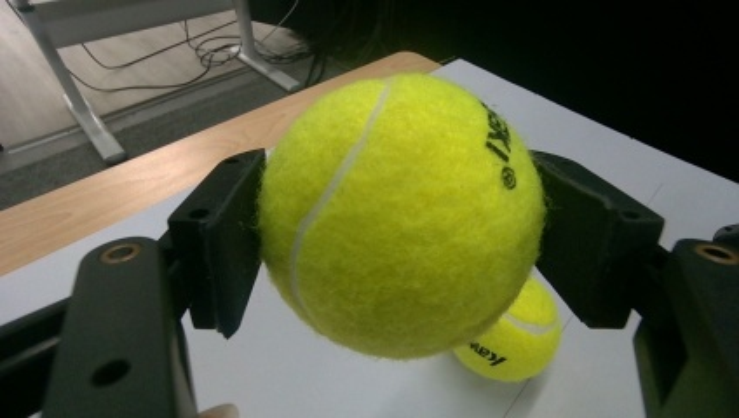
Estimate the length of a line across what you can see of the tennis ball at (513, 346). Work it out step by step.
Physical size ≈ 5.7 cm
Edges: (482, 376), (555, 306)
Size in pixels = √((555 - 482)² + (376 - 306)²) = 101 px
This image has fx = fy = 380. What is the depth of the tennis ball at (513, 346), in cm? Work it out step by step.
Distance = focal length · physical size / size in pixels = 380 · 5.7 / 101 = 21.4 cm
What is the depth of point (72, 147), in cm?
138.1
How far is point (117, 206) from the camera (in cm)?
34.7
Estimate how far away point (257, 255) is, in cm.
10.0
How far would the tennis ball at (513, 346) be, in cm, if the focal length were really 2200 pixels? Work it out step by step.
Distance = focal length · physical size / size in pixels = 2200 · 5.7 / 101 = 124.2 cm
